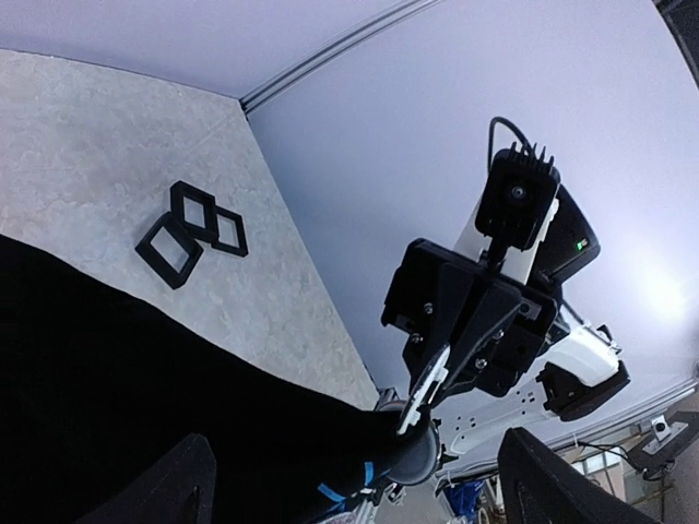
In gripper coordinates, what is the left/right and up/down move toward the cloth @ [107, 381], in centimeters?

left: 20cm, down: 12cm

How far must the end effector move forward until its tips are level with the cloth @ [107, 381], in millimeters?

about 135mm

